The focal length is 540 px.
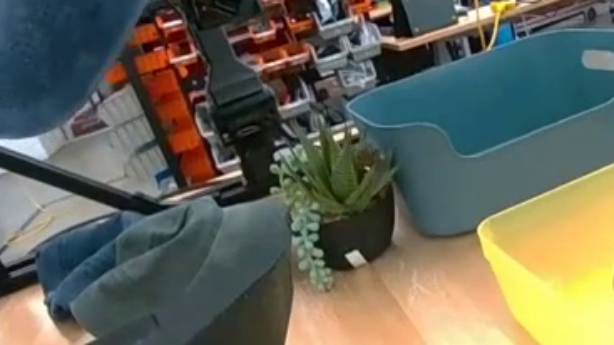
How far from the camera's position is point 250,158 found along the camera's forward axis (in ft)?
2.51

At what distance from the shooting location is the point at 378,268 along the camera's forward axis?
0.48 m

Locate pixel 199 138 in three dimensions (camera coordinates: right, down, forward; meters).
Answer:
(-0.590, -0.196, 3.193)

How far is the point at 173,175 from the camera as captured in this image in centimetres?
323.3

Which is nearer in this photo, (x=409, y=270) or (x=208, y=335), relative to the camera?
(x=208, y=335)

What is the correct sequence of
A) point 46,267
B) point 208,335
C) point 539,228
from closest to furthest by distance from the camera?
point 208,335 → point 539,228 → point 46,267

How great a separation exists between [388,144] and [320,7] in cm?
212.8

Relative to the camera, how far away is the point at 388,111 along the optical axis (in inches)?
23.78

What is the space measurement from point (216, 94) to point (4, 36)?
441mm

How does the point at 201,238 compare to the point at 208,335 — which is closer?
the point at 208,335

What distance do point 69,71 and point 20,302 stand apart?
1.828 feet

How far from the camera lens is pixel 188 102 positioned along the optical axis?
312.6cm

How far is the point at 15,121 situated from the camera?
0.962ft

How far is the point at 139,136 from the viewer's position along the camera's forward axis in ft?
10.80

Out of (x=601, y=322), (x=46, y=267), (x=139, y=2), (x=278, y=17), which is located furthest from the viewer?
(x=278, y=17)

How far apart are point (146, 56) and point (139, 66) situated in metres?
0.07

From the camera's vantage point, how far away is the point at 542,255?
36.8 cm

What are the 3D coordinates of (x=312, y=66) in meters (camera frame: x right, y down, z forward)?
(0.035, -0.508, 2.580)

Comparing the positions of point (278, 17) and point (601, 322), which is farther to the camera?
point (278, 17)

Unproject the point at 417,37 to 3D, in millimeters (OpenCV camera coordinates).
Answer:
(538, -652, 2525)

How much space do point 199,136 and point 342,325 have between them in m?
2.85

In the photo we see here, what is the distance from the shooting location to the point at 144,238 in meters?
0.59

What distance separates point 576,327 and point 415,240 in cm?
25.2
